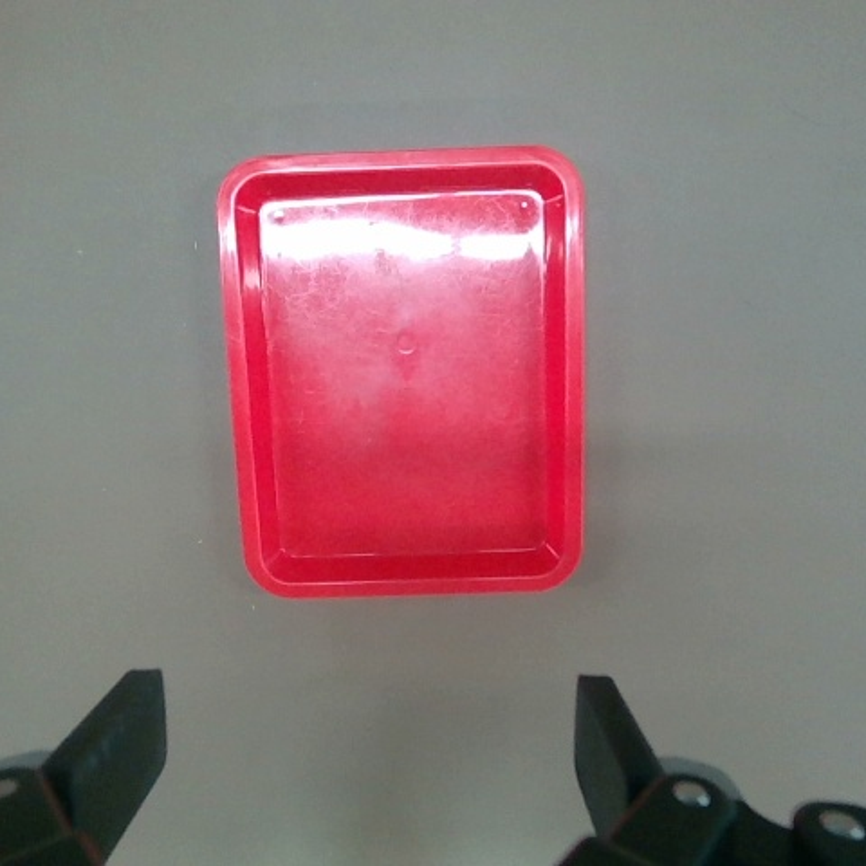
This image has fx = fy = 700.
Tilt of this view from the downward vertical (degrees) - 9 deg
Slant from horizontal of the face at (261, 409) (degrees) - 68 deg
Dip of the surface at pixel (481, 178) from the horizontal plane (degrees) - 63 deg
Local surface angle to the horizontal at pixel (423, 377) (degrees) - 0 deg
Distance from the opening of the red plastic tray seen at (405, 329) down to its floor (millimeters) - 30 mm
